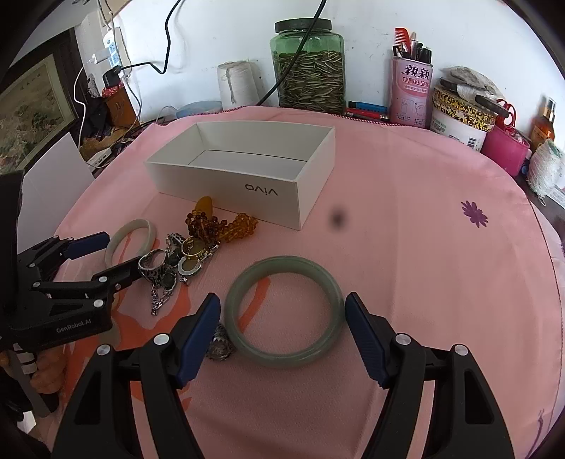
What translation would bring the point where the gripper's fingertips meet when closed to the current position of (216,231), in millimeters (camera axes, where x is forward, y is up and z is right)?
(24, 41, -49)

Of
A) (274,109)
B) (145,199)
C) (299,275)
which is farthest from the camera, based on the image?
(274,109)

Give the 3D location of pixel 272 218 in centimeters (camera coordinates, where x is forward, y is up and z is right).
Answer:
(16.8, 1.7, -0.9)

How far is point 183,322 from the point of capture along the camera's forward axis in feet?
0.270

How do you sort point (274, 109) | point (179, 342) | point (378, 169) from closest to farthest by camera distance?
1. point (179, 342)
2. point (378, 169)
3. point (274, 109)

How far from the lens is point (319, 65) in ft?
0.724

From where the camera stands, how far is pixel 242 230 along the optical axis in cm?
15.9

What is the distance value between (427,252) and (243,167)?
20.2 cm

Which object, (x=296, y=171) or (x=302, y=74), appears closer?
(x=296, y=171)

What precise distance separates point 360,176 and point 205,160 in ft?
0.629

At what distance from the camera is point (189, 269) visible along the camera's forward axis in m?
0.149

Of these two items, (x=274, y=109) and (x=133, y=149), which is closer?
(x=274, y=109)

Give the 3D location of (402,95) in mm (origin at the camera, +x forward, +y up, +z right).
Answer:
(225, 208, 171)

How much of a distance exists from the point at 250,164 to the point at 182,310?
0.171 meters

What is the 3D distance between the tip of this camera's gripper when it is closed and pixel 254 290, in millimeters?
21

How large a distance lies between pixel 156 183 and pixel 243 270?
16.2 cm

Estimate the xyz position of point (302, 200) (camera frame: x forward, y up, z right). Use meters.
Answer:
(0.148, 0.028, 0.013)

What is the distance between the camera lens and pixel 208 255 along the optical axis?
156mm

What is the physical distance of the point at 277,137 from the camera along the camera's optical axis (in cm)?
21.6

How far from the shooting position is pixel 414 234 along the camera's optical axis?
148 mm

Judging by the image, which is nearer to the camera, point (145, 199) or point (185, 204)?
point (185, 204)

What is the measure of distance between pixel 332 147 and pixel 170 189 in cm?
17.4

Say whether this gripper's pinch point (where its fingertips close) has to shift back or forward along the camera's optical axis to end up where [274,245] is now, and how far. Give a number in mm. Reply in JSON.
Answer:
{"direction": "forward", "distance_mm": 30}

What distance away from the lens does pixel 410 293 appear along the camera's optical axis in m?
0.121

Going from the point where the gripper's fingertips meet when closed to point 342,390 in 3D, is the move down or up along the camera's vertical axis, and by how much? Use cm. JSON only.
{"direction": "down", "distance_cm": 4.5}

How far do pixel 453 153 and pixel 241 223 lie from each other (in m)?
0.281

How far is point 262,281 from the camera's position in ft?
0.469
